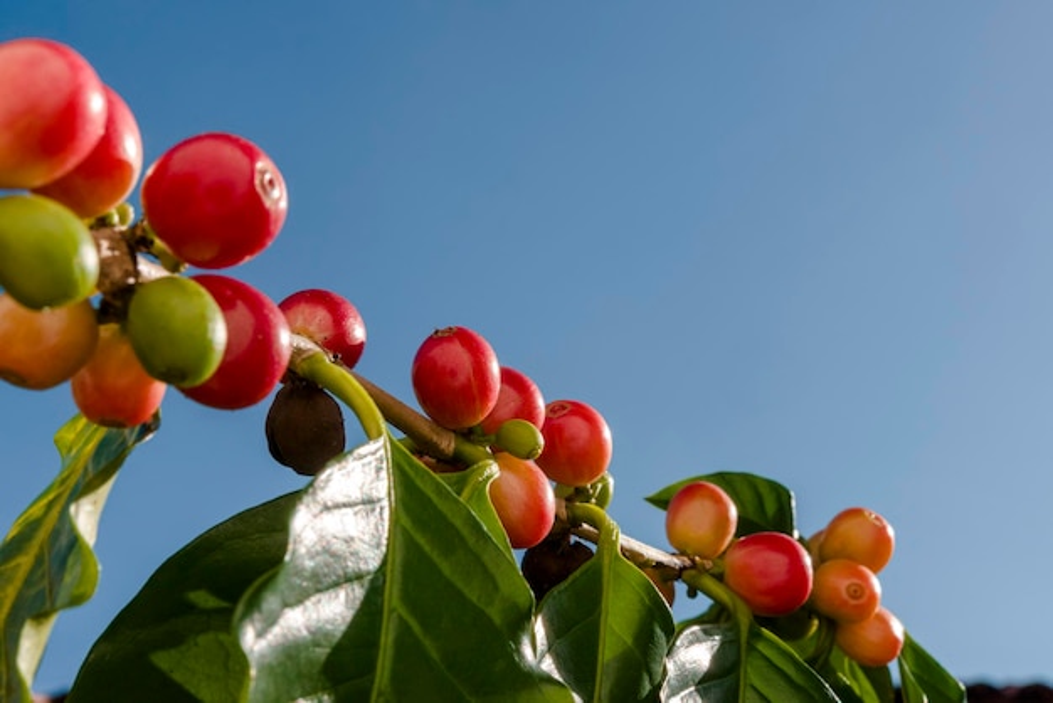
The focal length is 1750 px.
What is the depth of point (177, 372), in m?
0.181
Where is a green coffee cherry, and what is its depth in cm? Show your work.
Location: (175, 330)
Edges: (150, 281), (202, 382)
Apparent size = √((202 - 150)² + (382 - 281)²) = 114 px
True size ≈ 1.2 cm
Depth = focal length · true size / apparent size = 1750 · 1.2 / 114 = 18.4 cm
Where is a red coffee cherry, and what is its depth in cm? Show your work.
Location: (214, 200)
Edges: (142, 189), (286, 209)
Apparent size = √((286 - 142)² + (209 - 189)²) = 145 px
True size ≈ 1.6 cm
Depth = focal length · true size / apparent size = 1750 · 1.6 / 145 = 19.3 cm
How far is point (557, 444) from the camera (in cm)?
25.4
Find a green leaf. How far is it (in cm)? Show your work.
Location: (747, 500)
Edges: (648, 496), (794, 512)
Apparent size = √((794 - 648)² + (512 - 496)²) = 147 px
True size ≈ 2.7 cm
Depth = focal length · true size / apparent size = 1750 · 2.7 / 147 = 32.1 cm
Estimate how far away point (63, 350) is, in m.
0.183
